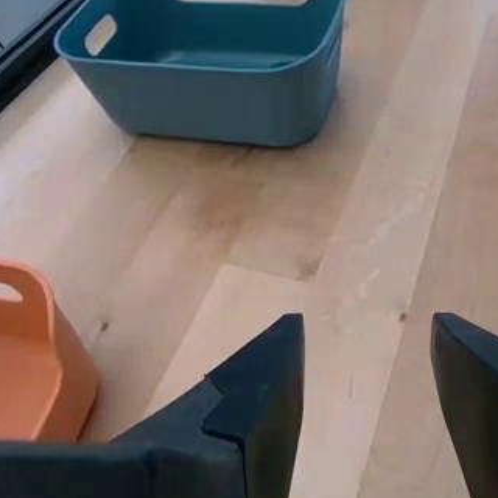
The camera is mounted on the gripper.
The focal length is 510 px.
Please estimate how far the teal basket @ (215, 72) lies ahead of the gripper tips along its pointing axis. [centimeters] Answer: Something like 16.6 cm.
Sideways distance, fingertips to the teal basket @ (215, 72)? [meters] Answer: Probably 0.063 m left.
